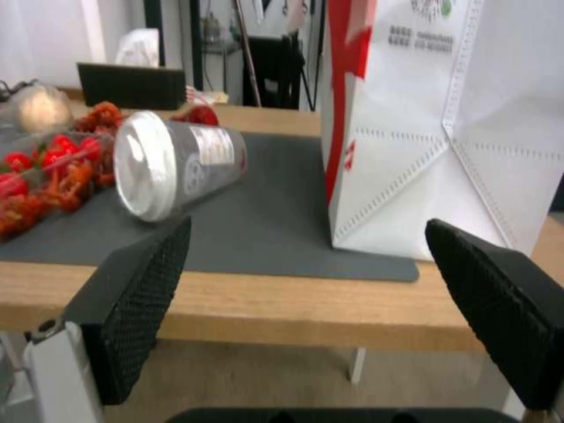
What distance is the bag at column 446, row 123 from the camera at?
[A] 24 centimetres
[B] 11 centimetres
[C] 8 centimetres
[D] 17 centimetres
A

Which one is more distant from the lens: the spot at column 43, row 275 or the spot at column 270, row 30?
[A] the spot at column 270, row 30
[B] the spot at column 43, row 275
A

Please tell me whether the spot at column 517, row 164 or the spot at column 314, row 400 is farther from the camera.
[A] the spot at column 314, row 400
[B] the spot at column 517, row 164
A

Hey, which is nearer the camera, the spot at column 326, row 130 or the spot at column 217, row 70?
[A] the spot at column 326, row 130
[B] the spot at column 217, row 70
A

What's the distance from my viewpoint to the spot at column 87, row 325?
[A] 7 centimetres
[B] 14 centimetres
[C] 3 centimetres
A

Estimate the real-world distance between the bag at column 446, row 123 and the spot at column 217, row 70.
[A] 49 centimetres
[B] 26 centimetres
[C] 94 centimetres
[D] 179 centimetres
D

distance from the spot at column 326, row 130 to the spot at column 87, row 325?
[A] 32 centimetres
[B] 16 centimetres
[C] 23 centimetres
A

